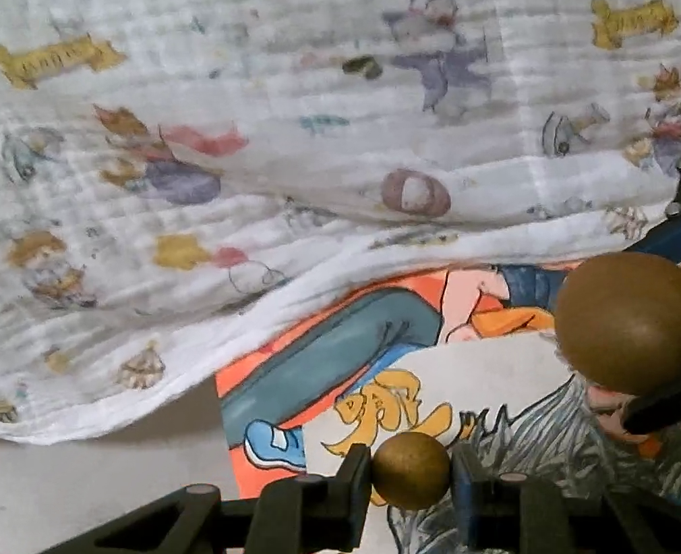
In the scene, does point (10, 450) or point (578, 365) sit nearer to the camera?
point (578, 365)

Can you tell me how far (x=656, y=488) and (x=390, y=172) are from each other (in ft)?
0.652

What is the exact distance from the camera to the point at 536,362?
0.222m

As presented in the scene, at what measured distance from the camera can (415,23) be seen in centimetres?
22.4

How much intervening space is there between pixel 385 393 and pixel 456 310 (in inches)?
2.51

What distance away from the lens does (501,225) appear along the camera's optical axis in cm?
27.7

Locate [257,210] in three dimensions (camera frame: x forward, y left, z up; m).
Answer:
(0.270, 0.046, 0.037)

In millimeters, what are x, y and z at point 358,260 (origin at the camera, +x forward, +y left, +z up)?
(273, -10, 9)

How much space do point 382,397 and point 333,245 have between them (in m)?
0.093

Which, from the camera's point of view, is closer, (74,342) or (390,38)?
(390,38)

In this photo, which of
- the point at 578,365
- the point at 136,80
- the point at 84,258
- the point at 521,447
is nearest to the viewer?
the point at 578,365

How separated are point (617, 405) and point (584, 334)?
0.063 m

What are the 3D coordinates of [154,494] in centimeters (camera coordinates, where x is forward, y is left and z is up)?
(38.0, 16.6, -18.0)

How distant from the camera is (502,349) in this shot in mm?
232

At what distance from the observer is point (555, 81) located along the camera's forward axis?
24.3cm

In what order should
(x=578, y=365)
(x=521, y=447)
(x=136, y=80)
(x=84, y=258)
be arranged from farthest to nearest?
1. (x=84, y=258)
2. (x=136, y=80)
3. (x=521, y=447)
4. (x=578, y=365)

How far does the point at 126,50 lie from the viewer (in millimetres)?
215

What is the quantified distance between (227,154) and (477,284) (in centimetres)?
15.1

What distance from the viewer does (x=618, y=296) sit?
0.151 meters

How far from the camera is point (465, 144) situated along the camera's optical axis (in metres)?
0.256

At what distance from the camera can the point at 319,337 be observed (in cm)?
25.7

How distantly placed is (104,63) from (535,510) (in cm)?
25.6
